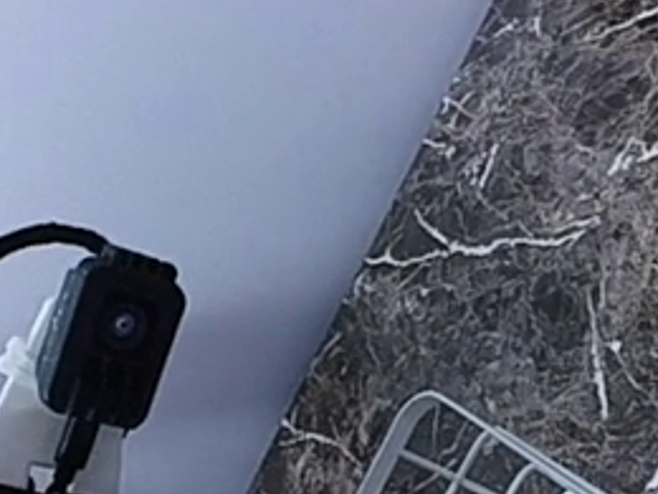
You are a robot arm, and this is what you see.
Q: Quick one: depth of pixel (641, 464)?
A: 39 cm
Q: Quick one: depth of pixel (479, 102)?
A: 72 cm
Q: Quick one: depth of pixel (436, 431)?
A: 55 cm
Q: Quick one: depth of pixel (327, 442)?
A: 67 cm
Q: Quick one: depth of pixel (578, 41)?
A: 62 cm
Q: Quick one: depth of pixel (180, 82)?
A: 74 cm
